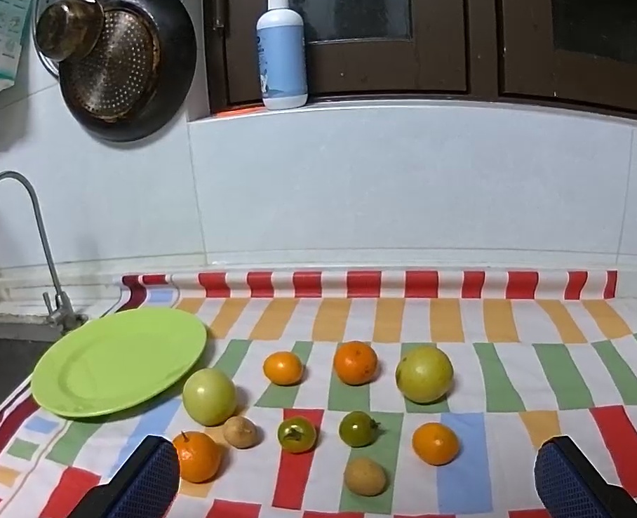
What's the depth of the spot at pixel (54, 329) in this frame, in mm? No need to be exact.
about 598 millimetres

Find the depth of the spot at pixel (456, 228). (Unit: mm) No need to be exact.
about 541 millimetres

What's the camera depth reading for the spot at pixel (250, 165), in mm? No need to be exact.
about 558 millimetres

